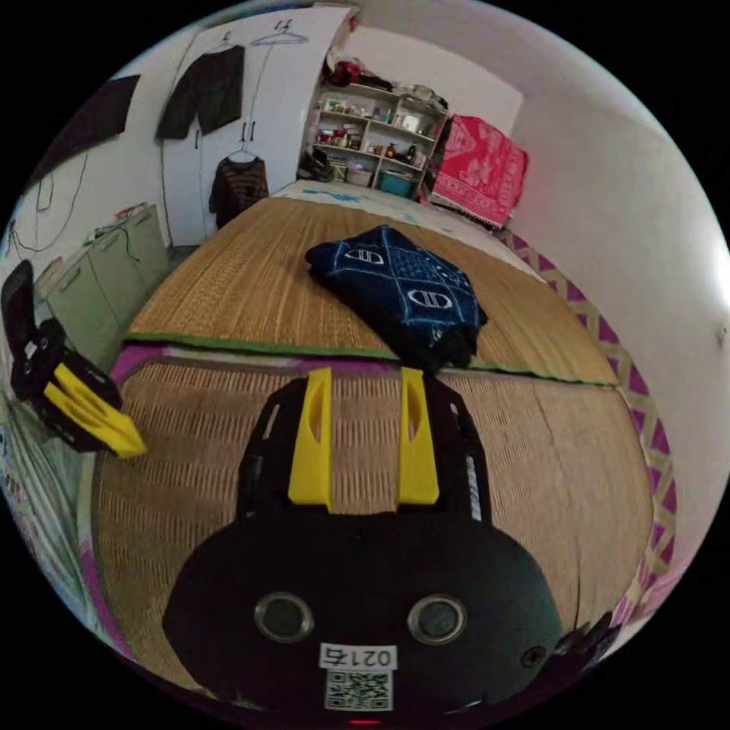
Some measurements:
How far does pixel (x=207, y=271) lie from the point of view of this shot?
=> 13.9 inches
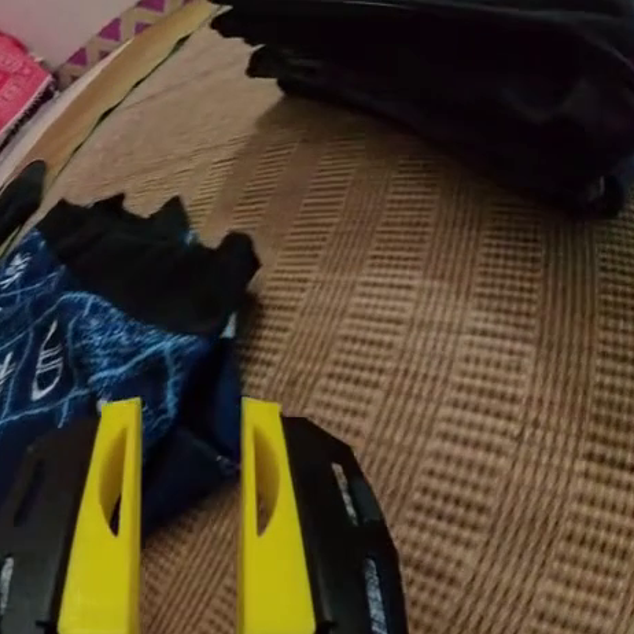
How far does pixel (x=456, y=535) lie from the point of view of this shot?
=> 5.6 inches
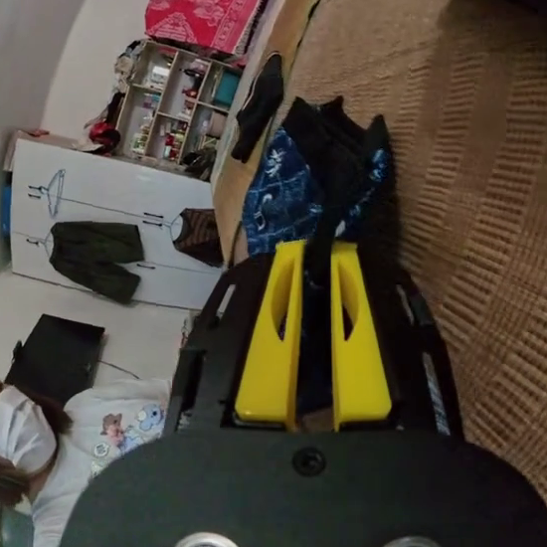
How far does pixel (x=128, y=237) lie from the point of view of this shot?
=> 100.4 inches
